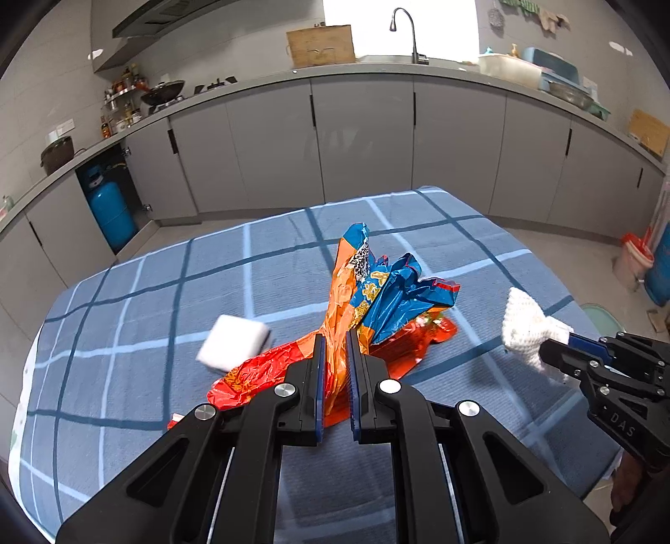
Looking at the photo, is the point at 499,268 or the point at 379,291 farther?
the point at 499,268

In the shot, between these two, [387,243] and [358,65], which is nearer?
[387,243]

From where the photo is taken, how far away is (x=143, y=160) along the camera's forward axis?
117.5cm

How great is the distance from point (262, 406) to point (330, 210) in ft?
1.22

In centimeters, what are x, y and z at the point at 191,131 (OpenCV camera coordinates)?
(-73.3, -74.8, 105.1)

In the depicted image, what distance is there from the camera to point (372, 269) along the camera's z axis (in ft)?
0.47

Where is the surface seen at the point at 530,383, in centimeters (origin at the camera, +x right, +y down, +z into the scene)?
(18.7, 10.3, 17.5)

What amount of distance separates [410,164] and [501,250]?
879mm

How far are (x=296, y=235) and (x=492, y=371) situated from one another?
302mm

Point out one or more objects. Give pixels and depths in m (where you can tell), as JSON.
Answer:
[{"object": "wok", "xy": [163, 90], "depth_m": 1.019}, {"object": "blue gas cylinder", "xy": [111, 213]}, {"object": "sink tap", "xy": [416, 56]}]

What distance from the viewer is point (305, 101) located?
923 millimetres

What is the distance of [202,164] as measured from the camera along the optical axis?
1188 mm

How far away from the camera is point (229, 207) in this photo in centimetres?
137.1

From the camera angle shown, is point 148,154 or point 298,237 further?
point 148,154

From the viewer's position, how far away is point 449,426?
6.4cm

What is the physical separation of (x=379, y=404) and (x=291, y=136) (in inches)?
47.09

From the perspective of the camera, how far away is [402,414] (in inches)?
2.51

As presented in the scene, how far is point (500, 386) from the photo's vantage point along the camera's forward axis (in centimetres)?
18.2
